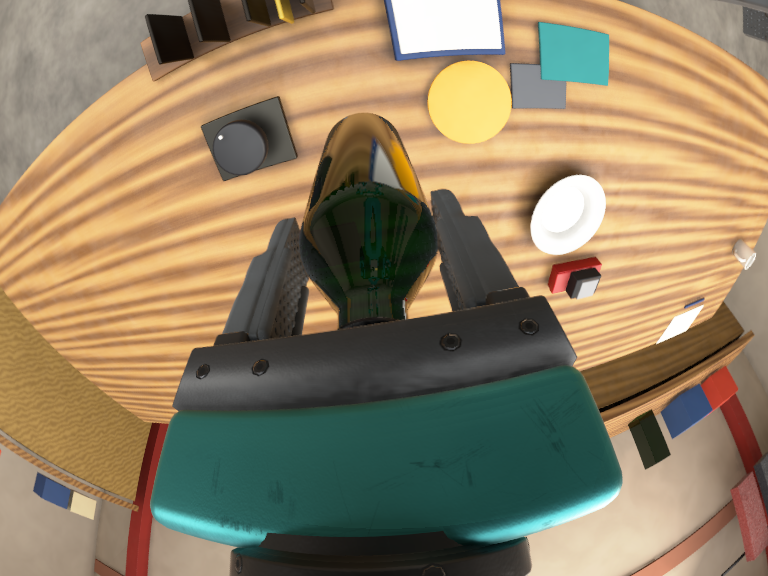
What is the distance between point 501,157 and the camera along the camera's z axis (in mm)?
376

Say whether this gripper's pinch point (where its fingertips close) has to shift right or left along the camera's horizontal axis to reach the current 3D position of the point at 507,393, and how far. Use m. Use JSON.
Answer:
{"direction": "right", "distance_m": 0.031}

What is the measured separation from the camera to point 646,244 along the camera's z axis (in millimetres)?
500

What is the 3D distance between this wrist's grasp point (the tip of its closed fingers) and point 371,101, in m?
0.254

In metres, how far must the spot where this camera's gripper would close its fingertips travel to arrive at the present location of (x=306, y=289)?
0.043

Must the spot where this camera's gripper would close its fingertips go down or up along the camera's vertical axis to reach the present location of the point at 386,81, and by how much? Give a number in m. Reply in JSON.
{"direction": "up", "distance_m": 0.210}

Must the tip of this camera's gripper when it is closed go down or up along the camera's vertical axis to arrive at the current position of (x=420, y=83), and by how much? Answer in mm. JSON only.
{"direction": "up", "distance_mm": 211}

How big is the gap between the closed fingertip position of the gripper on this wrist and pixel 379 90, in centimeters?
25.6

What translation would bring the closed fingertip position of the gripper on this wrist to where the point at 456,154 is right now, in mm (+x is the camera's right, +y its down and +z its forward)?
(104, -146, 222)

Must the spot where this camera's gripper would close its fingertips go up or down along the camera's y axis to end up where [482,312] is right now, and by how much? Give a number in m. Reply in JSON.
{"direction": "down", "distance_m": 0.036}

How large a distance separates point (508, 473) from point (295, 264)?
4.69 inches

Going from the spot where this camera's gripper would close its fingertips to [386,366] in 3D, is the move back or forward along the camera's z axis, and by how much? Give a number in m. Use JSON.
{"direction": "back", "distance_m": 0.090}

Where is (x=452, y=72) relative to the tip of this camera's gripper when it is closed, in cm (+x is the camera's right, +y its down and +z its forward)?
(8.8, -22.0, 13.9)

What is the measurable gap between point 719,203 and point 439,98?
79.7 cm

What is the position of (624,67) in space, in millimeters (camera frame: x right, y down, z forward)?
(350, -321, 264)

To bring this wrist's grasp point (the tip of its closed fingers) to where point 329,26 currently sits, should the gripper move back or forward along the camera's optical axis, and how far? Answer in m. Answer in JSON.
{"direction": "forward", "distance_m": 0.098}

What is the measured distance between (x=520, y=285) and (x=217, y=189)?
546 mm

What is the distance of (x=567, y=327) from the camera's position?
67.1 centimetres

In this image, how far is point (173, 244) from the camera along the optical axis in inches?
16.61

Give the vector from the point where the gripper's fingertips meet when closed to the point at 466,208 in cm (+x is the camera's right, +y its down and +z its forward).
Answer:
(13.0, -8.7, 28.0)
